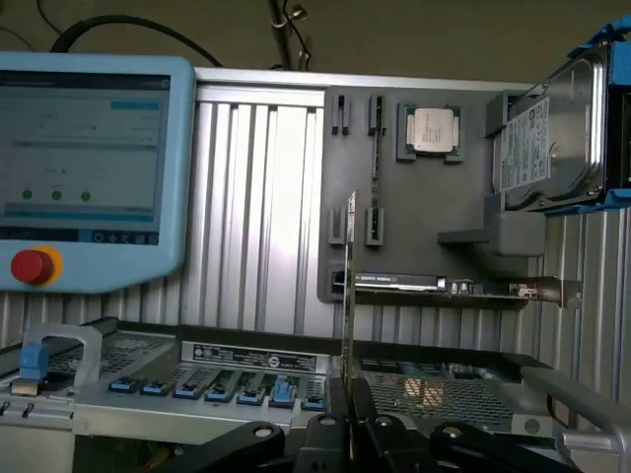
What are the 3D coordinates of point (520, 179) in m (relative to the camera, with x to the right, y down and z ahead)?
(0.172, -0.051, 0.322)

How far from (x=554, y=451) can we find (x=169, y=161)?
36.6 centimetres

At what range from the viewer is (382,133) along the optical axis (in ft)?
1.25

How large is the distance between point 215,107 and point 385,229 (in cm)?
21.4

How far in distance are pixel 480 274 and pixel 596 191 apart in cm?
15.6

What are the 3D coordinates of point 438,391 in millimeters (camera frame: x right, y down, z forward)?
(94, 115, 294)

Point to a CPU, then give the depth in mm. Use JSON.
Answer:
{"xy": [433, 128], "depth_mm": 372}

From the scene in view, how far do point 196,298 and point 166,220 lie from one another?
8.8cm

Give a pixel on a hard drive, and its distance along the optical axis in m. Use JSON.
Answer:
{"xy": [552, 139], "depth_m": 0.280}

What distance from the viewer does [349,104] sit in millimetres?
370

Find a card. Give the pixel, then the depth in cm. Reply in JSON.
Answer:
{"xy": [443, 287], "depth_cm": 30.8}

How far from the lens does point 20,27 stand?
1.27m

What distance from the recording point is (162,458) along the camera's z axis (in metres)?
0.30

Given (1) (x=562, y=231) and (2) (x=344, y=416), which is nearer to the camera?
(2) (x=344, y=416)

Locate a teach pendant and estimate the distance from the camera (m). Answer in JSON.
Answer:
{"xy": [88, 167], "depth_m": 0.365}

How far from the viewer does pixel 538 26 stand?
4.075 feet

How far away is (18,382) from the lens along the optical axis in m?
0.23

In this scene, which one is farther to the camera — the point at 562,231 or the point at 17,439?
the point at 562,231

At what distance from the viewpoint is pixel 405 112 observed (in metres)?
0.38

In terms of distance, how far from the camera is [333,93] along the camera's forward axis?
373 mm

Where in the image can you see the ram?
(349, 295)

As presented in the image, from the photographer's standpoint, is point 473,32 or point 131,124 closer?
point 131,124
